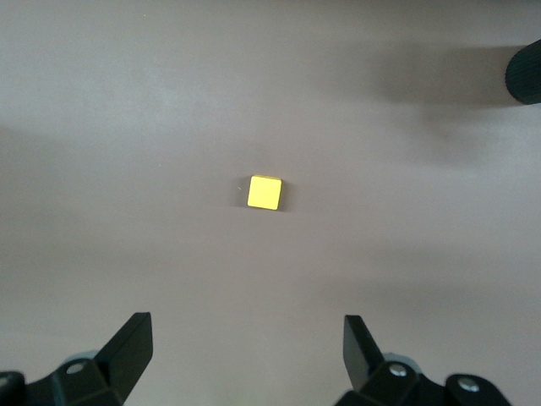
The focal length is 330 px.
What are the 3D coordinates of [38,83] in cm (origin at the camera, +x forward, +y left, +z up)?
(57.8, 41.8, 21.6)

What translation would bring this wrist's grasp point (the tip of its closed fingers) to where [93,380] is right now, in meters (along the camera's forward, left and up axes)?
(-0.060, 0.047, 0.003)

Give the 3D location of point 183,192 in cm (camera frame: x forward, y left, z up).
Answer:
(59.6, 16.3, 2.2)

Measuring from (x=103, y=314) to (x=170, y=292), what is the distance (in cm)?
14.5

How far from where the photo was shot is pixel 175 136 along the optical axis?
1.910 ft

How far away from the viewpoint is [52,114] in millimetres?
585

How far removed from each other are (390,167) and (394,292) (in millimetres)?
232

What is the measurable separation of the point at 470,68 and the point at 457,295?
0.404m

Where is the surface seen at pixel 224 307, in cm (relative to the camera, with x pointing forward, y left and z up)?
(62.6, 9.2, -19.7)

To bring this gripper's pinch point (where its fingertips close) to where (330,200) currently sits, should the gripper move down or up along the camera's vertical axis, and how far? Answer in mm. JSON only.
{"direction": "up", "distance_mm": 67}

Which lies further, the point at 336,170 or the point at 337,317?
the point at 337,317

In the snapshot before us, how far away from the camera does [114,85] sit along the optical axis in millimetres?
573

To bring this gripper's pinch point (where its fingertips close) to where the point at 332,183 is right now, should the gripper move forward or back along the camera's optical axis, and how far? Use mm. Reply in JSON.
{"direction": "forward", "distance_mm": 420}

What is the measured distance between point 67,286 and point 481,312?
2.603 ft

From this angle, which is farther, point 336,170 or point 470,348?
point 470,348

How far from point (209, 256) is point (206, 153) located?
191 millimetres

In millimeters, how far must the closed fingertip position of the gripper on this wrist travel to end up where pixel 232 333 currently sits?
511

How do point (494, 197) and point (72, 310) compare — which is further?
point (72, 310)

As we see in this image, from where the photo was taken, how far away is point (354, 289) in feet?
2.001

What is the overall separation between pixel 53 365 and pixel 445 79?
0.921 meters

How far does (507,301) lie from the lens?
23.68 inches

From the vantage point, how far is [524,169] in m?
0.566

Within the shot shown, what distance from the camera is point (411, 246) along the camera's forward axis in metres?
0.594

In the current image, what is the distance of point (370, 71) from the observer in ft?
1.814

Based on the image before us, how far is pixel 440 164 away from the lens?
57.1 centimetres
